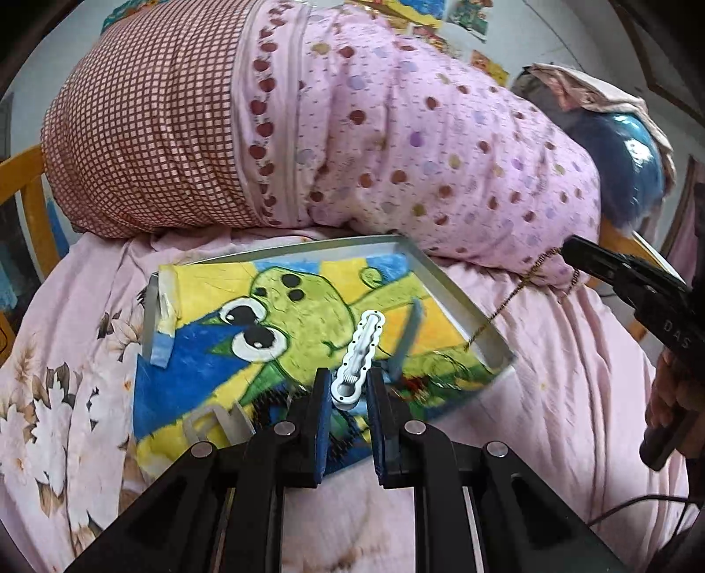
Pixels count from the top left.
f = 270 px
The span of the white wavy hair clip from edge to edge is 14 mm.
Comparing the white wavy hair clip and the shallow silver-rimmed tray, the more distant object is the shallow silver-rimmed tray.
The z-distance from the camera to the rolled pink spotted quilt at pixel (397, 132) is 260 mm.
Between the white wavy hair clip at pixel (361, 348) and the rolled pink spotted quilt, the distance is 258 mm.
